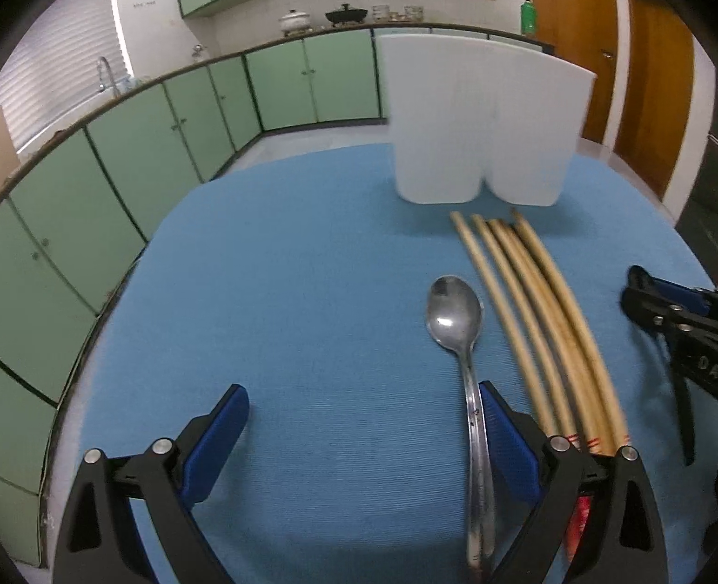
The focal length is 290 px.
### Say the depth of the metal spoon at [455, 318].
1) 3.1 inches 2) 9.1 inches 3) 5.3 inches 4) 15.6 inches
3

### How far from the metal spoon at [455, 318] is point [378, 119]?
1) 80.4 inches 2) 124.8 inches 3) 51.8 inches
1

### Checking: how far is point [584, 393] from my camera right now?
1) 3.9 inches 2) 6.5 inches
1

